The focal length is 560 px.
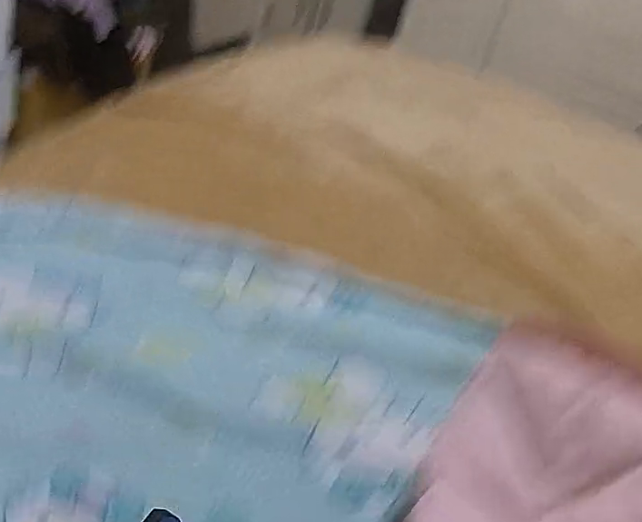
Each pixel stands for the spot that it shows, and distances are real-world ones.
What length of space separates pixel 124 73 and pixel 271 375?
1.381m

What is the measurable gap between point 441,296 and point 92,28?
51.08 inches

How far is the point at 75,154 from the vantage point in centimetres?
55.6

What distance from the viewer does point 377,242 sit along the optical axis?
1.669 ft

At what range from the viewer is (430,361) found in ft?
1.241

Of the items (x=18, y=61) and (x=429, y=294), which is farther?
(x=18, y=61)

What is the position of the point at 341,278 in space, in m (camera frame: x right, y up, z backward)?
(0.016, -0.013, -0.442)

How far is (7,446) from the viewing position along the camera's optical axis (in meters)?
0.255

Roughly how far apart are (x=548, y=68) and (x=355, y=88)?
1615 mm

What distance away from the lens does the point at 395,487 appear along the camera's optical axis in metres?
0.286

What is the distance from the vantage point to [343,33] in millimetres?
2680

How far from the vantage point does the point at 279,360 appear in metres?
0.352

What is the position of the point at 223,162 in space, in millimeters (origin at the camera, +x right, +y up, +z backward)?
(-104, 106, -587)

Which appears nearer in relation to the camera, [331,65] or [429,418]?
[429,418]

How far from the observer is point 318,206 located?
542mm

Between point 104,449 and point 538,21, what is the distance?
2398 millimetres

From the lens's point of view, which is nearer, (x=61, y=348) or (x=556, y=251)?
(x=61, y=348)

